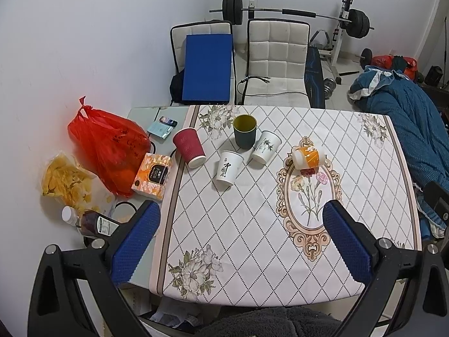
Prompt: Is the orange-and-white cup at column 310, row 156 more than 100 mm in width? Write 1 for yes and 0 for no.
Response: 0

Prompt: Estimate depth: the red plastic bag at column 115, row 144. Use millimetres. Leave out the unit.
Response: 518

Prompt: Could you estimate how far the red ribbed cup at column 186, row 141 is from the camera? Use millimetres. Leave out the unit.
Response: 600

